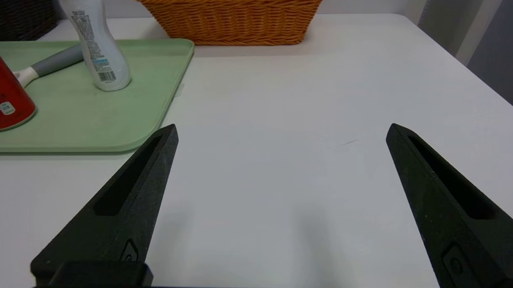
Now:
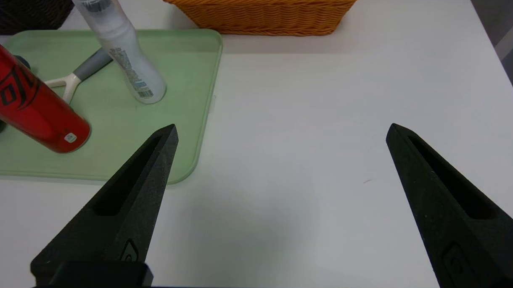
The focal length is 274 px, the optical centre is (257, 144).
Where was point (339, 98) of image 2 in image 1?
[311, 84]
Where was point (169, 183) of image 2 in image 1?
[119, 153]
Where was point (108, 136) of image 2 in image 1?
[56, 117]
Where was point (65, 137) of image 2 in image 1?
[0, 107]
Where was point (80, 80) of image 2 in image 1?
[38, 75]
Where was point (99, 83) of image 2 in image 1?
[58, 78]
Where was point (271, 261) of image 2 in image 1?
[240, 225]
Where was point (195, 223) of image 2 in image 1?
hidden
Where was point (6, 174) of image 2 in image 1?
out of view
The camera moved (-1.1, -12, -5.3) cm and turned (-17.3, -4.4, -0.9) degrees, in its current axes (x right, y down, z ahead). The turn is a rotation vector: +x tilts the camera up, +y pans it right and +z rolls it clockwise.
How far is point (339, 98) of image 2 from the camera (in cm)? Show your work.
In image 1: (311, 84)
Lens distortion: small
With the camera's turn undone = (311, 84) rotated by (17.3, 4.4, 0.9) degrees = (343, -13)
Disparity in y = -13 - 98 = -111 px
Pixels from centre = -13 - 144 = -157 px
Depth = (focal length * move down - pixels from centre * move ahead) / disparity = (274 * (-12) - (-157) * (-5.3)) / (-111) = (-3288 - 832.1) / (-111) = -4120.1 / (-111) = 37.1 cm
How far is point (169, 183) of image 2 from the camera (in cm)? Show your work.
In image 1: (119, 153)
Lens distortion: small
With the camera's turn undone = (119, 153) rotated by (17.3, 4.4, 0.9) degrees = (141, 68)
Disparity in y = 68 - 183 = -115 px
Pixels from centre = 68 - 144 = -76 px
Depth = (focal length * move down - pixels from centre * move ahead) / disparity = (274 * (-12) - (-76) * (-5.3)) / (-115) = (-3288 - 402.8) / (-115) = -3690.8 / (-115) = 32.1 cm
